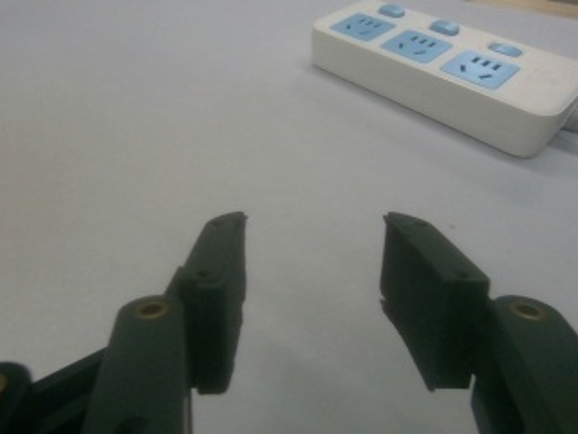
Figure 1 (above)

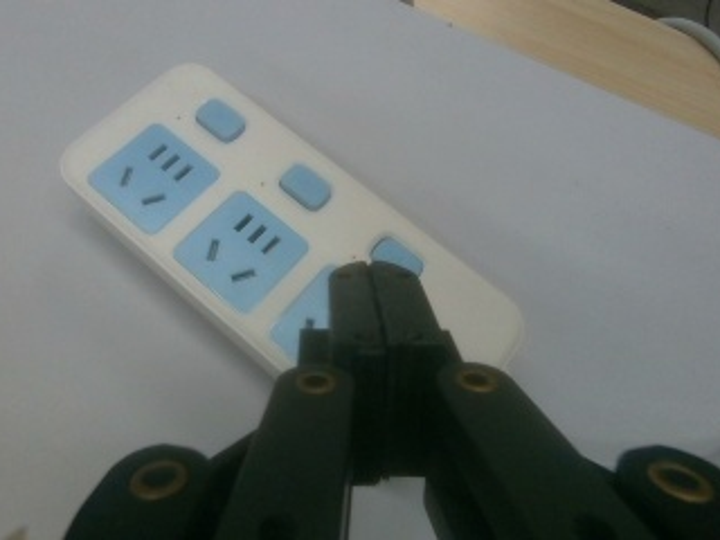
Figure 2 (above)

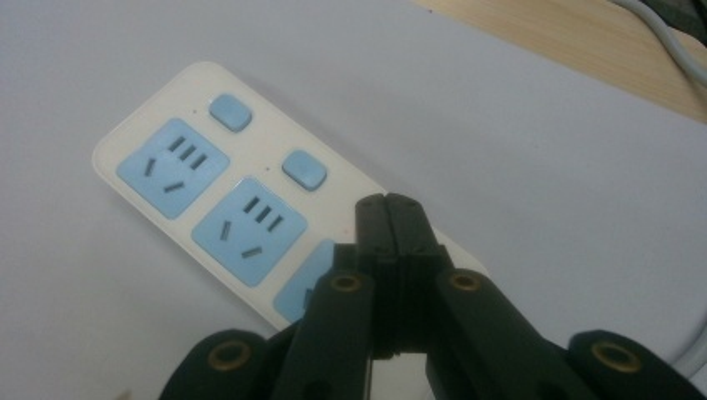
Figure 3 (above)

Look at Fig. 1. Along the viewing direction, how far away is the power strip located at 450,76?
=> About 22.2cm from the camera.
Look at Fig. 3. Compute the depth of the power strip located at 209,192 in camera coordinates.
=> Its depth is about 14.6cm.
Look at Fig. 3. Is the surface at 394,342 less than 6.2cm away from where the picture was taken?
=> no
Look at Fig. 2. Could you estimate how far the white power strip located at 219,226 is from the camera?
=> 16.4cm or so.
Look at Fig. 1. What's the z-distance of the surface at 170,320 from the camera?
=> 6.5cm.
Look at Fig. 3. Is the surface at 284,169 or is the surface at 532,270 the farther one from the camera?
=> The surface at 532,270, it's more distant.
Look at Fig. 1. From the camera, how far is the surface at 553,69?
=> 22.5cm from the camera.
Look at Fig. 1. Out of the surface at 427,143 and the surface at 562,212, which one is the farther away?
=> the surface at 427,143
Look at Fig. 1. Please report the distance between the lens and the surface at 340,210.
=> 19.7cm or so.
